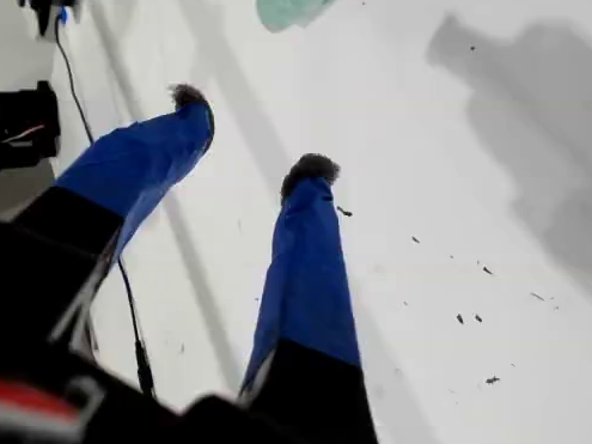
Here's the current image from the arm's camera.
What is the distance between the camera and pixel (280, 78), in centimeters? Pixel (280, 78) sits about 30.5 centimeters away.
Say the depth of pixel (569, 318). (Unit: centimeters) The depth is 18.5 centimeters.
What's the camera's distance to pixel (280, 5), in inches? Its depth is about 11.4 inches.
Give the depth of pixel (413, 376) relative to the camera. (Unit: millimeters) Around 252 millimeters.
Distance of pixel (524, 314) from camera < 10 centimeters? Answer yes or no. No.
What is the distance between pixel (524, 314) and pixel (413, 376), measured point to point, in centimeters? I'd say 6.9 centimeters.
